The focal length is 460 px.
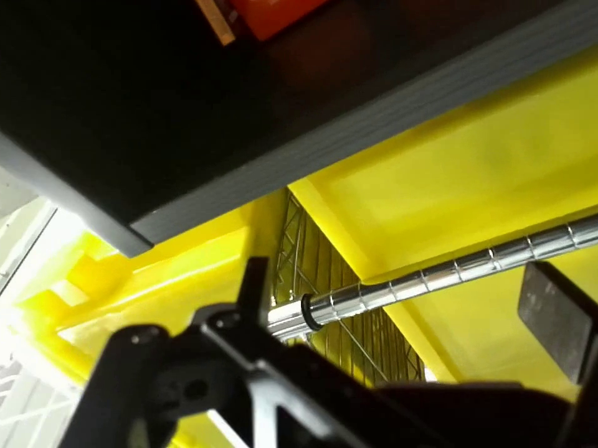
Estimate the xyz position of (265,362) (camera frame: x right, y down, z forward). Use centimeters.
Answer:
(-0.7, 2.8, 9.1)

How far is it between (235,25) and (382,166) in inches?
6.19

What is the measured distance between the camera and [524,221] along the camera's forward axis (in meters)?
0.345

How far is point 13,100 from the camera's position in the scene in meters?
0.278

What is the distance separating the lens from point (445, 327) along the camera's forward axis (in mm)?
458

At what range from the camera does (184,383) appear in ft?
0.365

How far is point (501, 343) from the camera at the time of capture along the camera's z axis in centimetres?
46.8

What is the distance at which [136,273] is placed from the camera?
0.496 meters

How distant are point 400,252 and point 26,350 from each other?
1.334 feet

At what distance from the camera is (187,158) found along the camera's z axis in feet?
1.085

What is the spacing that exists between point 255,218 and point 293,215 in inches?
3.18

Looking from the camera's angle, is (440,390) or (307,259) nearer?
(440,390)

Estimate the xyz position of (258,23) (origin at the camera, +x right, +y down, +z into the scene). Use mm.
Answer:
(-32, -163, 372)

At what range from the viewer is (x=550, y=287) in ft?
0.453

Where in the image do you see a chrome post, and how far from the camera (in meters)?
(440,276), 0.351 meters

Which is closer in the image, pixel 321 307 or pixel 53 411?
pixel 321 307

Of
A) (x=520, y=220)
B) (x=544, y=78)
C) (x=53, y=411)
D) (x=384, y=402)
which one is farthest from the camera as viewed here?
(x=53, y=411)

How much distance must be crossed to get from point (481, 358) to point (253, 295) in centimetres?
43.3
